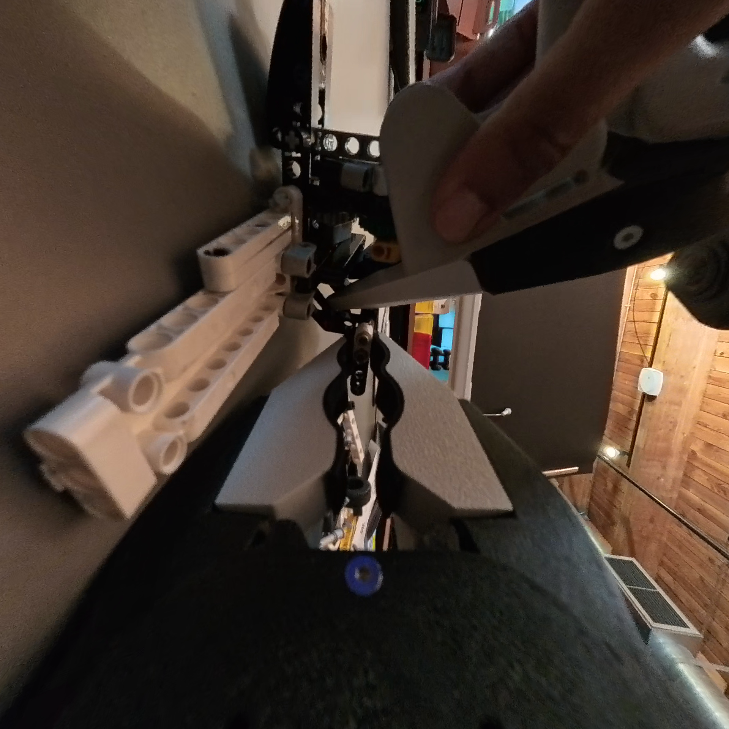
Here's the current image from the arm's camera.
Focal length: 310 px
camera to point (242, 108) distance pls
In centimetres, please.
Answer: approx. 8.9 cm
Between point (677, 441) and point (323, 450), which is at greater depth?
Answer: point (677, 441)
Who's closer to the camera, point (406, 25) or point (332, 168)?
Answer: point (332, 168)
